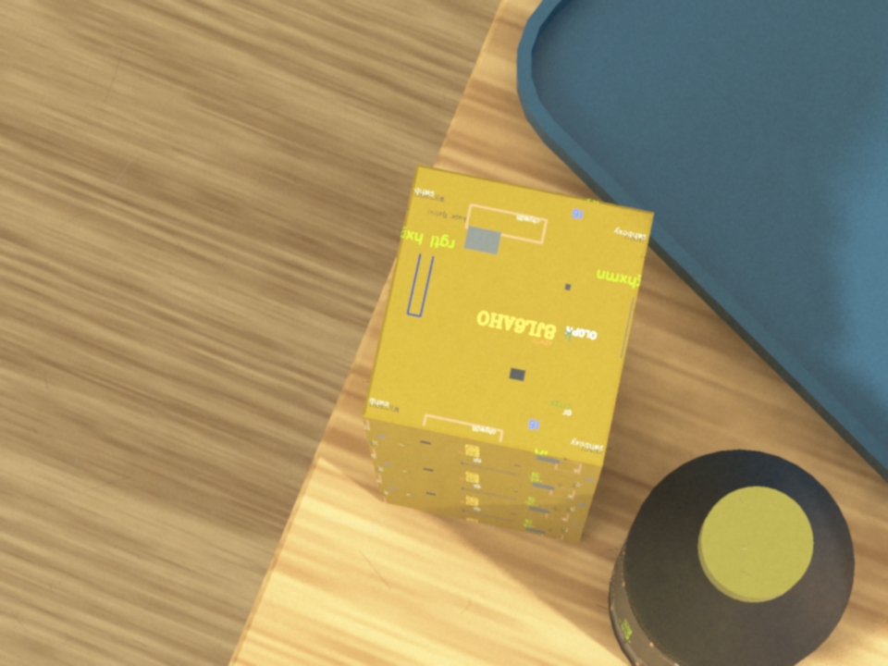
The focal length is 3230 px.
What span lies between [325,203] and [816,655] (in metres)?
0.812

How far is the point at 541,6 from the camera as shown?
41.74 inches

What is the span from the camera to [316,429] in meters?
1.789

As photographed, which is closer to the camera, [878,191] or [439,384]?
[439,384]

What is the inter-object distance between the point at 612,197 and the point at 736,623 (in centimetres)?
20.1

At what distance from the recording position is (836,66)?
1070 millimetres

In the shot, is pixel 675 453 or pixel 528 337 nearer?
pixel 528 337

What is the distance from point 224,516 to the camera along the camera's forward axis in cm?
178.1

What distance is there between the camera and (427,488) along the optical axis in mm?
986

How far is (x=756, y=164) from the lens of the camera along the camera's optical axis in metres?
1.064

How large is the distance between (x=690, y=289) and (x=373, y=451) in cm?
17.5

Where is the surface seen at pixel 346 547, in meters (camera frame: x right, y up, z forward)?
(-0.032, -0.069, 1.047)

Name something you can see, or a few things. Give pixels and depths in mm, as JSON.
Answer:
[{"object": "box", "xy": [502, 351], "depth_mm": 859}]

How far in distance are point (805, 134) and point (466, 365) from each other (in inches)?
9.73

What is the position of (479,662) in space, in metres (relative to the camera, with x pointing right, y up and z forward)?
(0.011, -0.106, 1.040)

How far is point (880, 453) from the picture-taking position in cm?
103.4

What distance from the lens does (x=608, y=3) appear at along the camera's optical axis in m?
1.074

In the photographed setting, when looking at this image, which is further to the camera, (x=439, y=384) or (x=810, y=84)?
(x=810, y=84)
